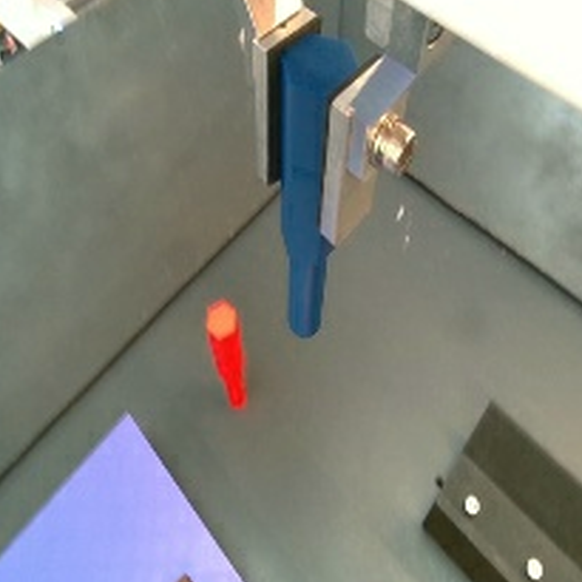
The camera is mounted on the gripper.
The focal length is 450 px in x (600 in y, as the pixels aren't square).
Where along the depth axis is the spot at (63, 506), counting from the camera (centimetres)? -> I'd say 31.0 cm.
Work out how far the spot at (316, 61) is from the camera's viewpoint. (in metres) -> About 0.130 m from the camera.
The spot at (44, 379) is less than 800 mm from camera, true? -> Yes.
